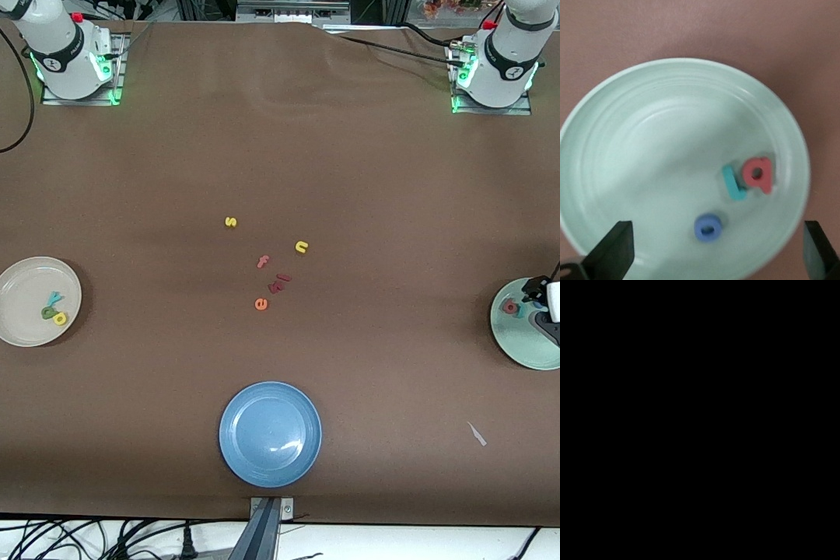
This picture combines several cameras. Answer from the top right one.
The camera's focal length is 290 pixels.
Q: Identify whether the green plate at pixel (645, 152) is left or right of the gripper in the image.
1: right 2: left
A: 2
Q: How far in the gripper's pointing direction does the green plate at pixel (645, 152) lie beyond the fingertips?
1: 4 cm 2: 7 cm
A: 2
